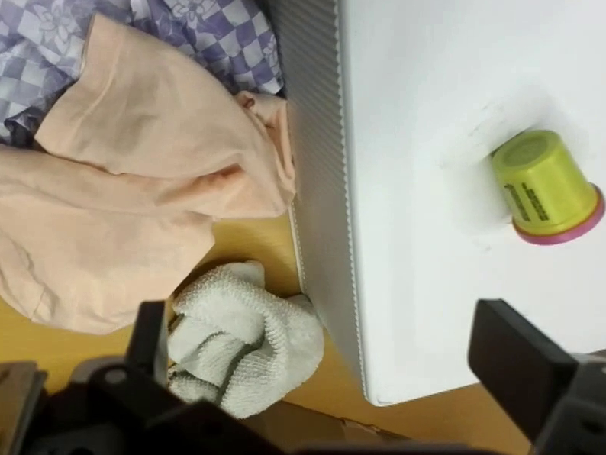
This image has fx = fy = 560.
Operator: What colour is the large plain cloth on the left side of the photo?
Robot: Light peach
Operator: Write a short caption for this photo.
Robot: Fabrics beside a small tub on a white surface
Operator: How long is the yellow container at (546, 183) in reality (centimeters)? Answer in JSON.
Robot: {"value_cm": 6.8}
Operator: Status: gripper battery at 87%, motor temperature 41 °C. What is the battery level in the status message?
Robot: 87%
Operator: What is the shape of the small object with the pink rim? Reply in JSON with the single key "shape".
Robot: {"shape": "cylinder"}
